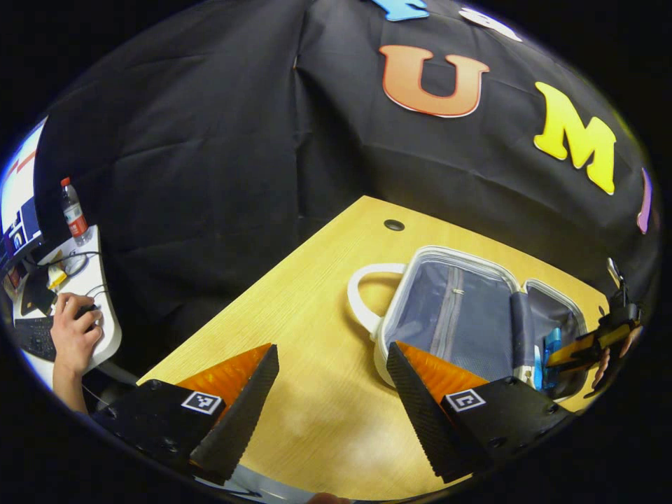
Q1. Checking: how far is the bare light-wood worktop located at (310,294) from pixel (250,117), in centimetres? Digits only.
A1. 54.6

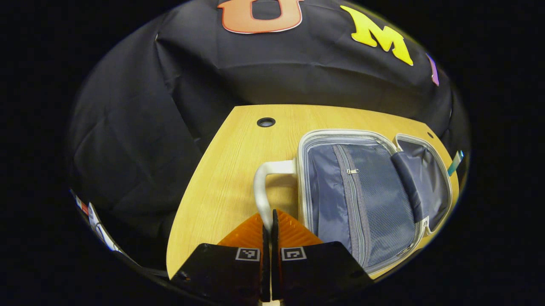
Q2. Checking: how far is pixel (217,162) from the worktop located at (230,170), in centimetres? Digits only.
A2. 3.6

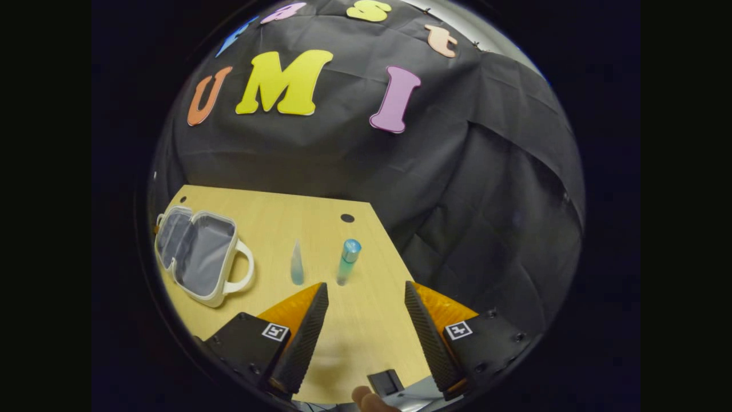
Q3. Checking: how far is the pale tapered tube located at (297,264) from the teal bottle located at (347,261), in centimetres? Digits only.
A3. 10.7

